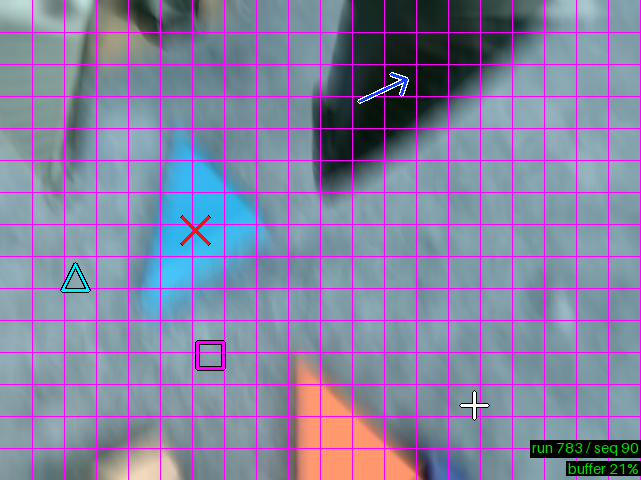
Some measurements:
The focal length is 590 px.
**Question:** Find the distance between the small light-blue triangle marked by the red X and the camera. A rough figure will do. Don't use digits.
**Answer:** fourteen centimetres

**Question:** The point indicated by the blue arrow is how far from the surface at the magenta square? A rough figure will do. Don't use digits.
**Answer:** seven centimetres

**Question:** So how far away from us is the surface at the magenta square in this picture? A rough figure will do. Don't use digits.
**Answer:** thirteen centimetres

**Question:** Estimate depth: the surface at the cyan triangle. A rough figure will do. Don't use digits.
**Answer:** fourteen centimetres

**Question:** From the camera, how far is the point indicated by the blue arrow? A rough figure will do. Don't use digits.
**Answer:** ten centimetres

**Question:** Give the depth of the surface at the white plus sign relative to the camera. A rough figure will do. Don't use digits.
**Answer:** thirteen centimetres

